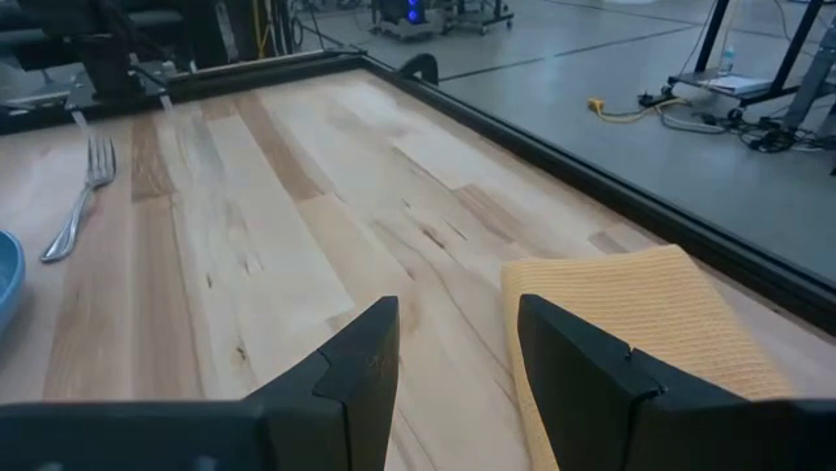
how far ahead of the gripper tips is the pale blue bowl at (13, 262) along its axis
=> approx. 16.7 centimeters
If you want to line up with the pale blue bowl, is it a left or a right move?
=> left
